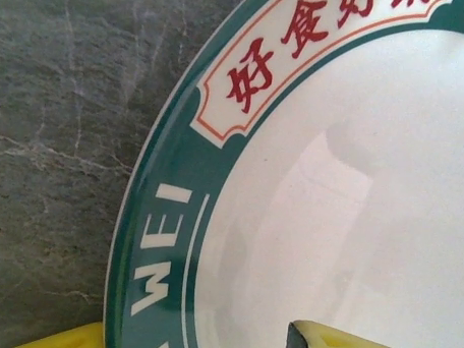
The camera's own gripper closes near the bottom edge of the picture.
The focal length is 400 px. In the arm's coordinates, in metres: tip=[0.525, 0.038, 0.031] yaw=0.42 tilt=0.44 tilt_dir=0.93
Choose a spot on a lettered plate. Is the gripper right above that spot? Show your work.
Lettered plate: at (330, 177)
Spot straight below the gripper: (200, 338)
Error right in the image ≈ 0.037 m
Error up in the image ≈ 0.035 m
Image right, in the arm's axes = (cos(yaw), sin(yaw)) = (cos(0.42), sin(0.42)) = (0.913, 0.408)
Image up, in the arm's axes = (-sin(yaw), cos(yaw)) = (-0.408, 0.913)
Move = error right × image right + error up × image up = 0.037 × (0.913, 0.408) + 0.035 × (-0.408, 0.913) = (0.020, 0.047) m
Goal = tip + move = (0.525, 0.038) + (0.020, 0.047) = (0.545, 0.085) m
Distance to move = √(0.020² + 0.047²) = 0.051 m
Lined up (within 0.02 m)? 0.051 ≥ 0.02, so no
